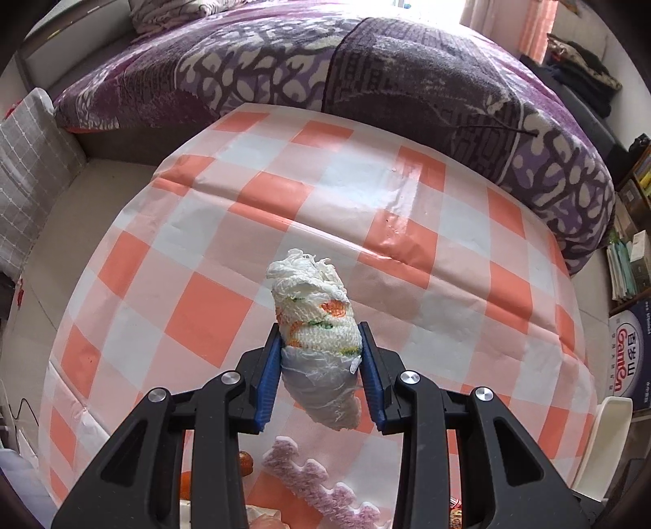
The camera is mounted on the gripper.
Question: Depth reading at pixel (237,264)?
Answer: 18.3 cm

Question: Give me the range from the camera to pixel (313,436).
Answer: 14.0 cm

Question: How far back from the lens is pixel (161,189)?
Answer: 21.3 cm

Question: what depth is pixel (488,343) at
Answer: 16.1 cm

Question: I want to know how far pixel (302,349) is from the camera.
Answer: 9.5 cm

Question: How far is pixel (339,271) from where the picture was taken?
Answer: 18.0 cm

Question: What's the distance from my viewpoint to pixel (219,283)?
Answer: 17.8 cm

